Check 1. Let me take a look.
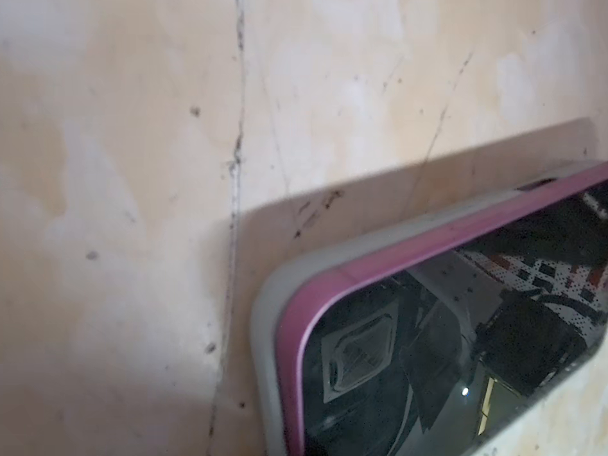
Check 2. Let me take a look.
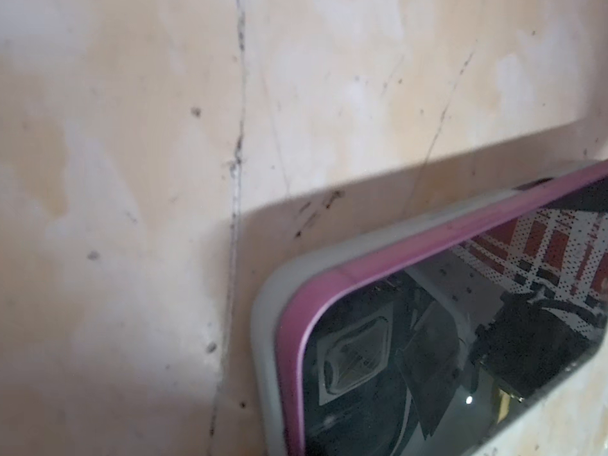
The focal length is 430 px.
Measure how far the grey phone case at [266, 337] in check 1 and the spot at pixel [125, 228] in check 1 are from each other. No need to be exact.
roughly 33 mm
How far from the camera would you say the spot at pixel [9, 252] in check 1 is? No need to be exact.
roughly 66 mm
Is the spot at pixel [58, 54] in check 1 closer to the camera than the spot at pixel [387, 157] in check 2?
yes
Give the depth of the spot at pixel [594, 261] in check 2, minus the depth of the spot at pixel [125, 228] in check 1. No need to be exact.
67 mm
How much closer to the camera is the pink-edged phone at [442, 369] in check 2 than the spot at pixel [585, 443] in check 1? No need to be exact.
95 mm
